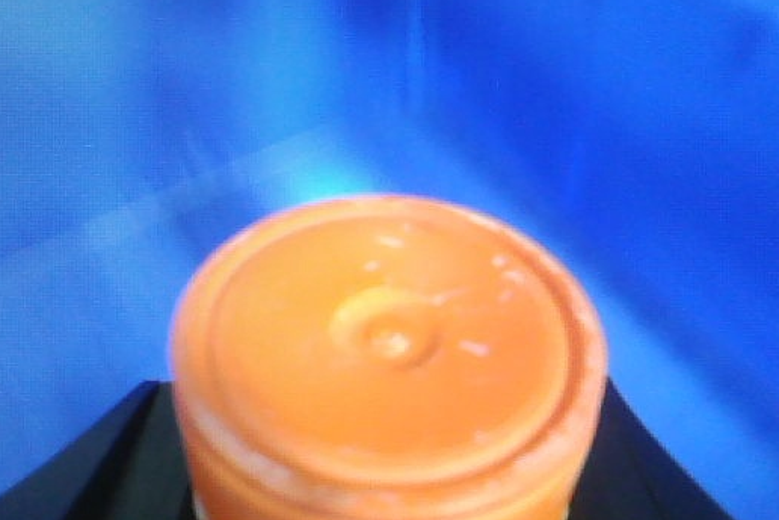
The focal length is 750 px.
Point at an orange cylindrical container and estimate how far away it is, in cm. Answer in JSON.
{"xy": [388, 360], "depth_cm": 8.0}
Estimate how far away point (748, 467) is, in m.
0.294
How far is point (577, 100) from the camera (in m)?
0.331
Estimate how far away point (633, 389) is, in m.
0.311
